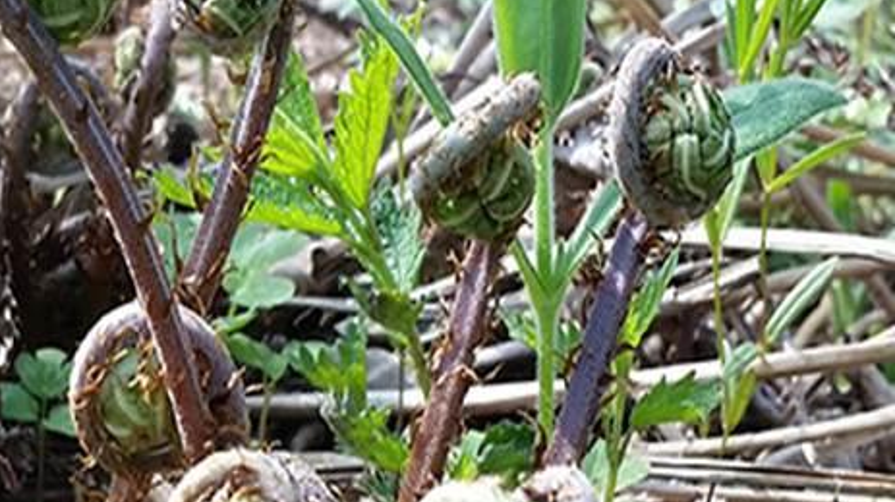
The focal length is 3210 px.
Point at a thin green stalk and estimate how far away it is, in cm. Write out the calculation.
Position in the image: (542, 288)
Opposite edges: (546, 130), (546, 439)
Span in pixels = 439 − 130 = 309 px
Physical span ≈ 5.7 cm
Distance from the camera = focal length × physical span ÷ span in pixels = 3210 × 5.7 ÷ 309 = 59.2 cm
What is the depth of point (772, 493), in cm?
73.2
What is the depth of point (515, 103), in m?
0.520
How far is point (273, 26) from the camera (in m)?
0.526
